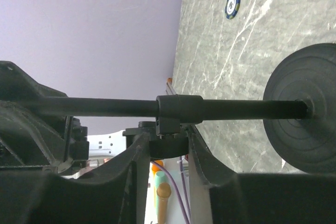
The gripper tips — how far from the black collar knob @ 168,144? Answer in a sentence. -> I estimate 0.011 meters.
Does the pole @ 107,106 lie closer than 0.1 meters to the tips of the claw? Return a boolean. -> true
